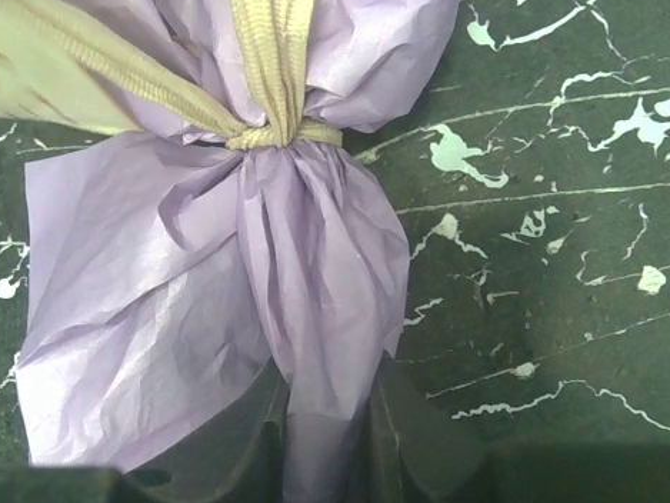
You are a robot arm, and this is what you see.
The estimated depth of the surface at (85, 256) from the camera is thirteen centimetres.
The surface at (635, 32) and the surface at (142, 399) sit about fourteen centimetres from each other.
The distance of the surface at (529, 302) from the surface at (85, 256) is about ten centimetres.
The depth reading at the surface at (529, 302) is fifteen centimetres.
